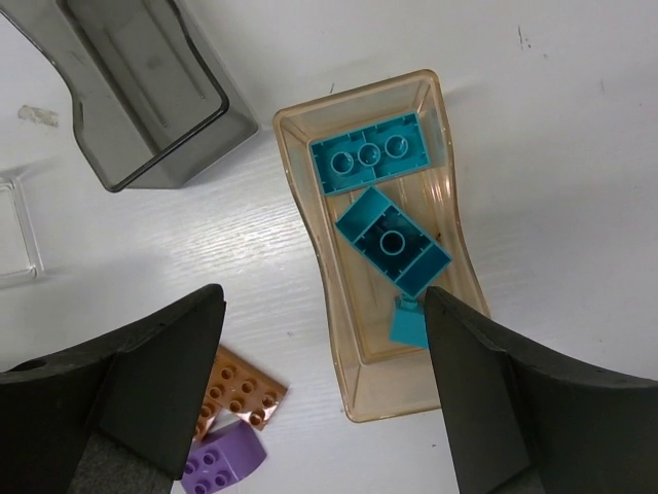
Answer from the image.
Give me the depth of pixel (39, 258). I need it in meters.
Depth: 0.283 m.
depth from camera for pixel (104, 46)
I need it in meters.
0.265 m.
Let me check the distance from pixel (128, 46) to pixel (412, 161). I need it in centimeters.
I get 20.2 cm.
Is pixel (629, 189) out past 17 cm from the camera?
Yep
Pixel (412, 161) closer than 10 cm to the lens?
Nope
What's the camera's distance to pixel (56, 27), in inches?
The depth is 9.9 in.
